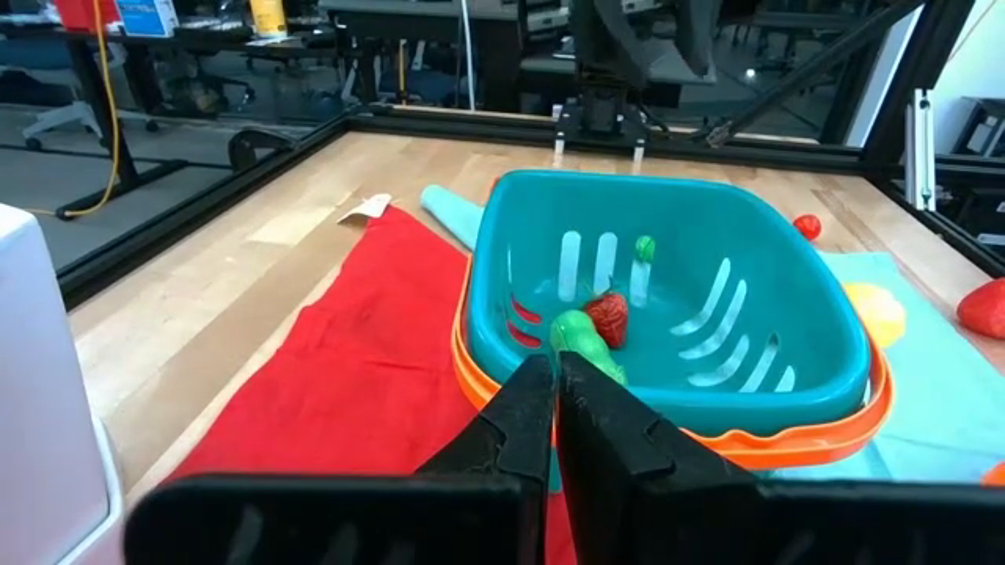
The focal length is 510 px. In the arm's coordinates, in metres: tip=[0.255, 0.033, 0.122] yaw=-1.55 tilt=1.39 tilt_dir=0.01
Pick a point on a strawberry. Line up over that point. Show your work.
Strawberry: pixel (605, 308)
Spot straight below the gripper: below the picture
Offset right in the picture ≈ 0.058 m
Offset up in the picture ≈ 0.192 m
Picture right, in the arm's axes = (cos(yaw), sin(yaw)) = (cos(-1.55), sin(-1.55)) = (0.021, -1.000)
Picture up, in the arm's axes = (-sin(yaw), cos(yaw)) = (1.000, 0.021)
Move = offset right * picture right + offset up * picture up = 0.058 * (0.021, -1.000) + 0.192 * (1.000, 0.021) = (0.193, -0.054) m
New position = tip + move = (0.255, 0.033) + (0.193, -0.054) = (0.448, -0.021) m
Distance to move = sqrt(0.193^2 + (-0.054)^2) = 0.200 m
Lined up before the move (within 0.02 m)? 0.200 >= 0.02, so no
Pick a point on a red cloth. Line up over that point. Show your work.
Red cloth: pixel (350, 407)
Spot straight below the gripper: below the picture
Offset right in the picture ≈ -0.089 m
Offset up in the picture ≈ 0.118 m
Picture right, in the arm's axes = (cos(yaw), sin(yaw)) = (cos(-1.55), sin(-1.55)) = (0.021, -1.000)
Picture up, in the arm's axes = (-sin(yaw), cos(yaw)) = (1.000, 0.021)
Move = offset right * picture right + offset up * picture up = -0.089 * (0.021, -1.000) + 0.118 * (1.000, 0.021) = (0.116, 0.091) m
New position = tip + move = (0.255, 0.033) + (0.116, 0.091) = (0.371, 0.124) m
Distance to move = sqrt(0.116^2 + 0.091^2) = 0.147 m
Lined up before the move (within 0.02 m)? 0.147 >= 0.02, so no
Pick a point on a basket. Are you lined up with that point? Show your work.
Basket: pixel (741, 358)
Spot straight below the gripper: below the picture
Offset right in the picture ≈ 0.128 m
Offset up in the picture ≈ 0.143 m
Picture right, in the arm's axes = (cos(yaw), sin(yaw)) = (cos(-1.55), sin(-1.55)) = (0.021, -1.000)
Picture up, in the arm's axes = (-sin(yaw), cos(yaw)) = (1.000, 0.021)
Move = offset right * picture right + offset up * picture up = 0.128 * (0.021, -1.000) + 0.143 * (1.000, 0.021) = (0.146, -0.125) m
New position = tip + move = (0.255, 0.033) + (0.146, -0.125) = (0.401, -0.092) m
Distance to move = sqrt(0.146^2 + (-0.125)^2) = 0.192 m
Lined up (within 0.02 m)? 0.192 >= 0.02, so no
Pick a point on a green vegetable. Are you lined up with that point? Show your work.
Green vegetable: pixel (577, 338)
Spot straight below the gripper: below the picture
Offset right in the picture ≈ 0.034 m
Offset up in the picture ≈ 0.148 m
Picture right, in the arm's axes = (cos(yaw), sin(yaw)) = (cos(-1.55), sin(-1.55)) = (0.021, -1.000)
Picture up, in the arm's axes = (-sin(yaw), cos(yaw)) = (1.000, 0.021)
Move = offset right * picture right + offset up * picture up = 0.034 * (0.021, -1.000) + 0.148 * (1.000, 0.021) = (0.149, -0.031) m
New position = tip + move = (0.255, 0.033) + (0.149, -0.031) = (0.404, 0.002) m
Distance to move = sqrt(0.149^2 + (-0.031)^2) = 0.152 m
Lined up (within 0.02 m)? 0.152 >= 0.02, so no
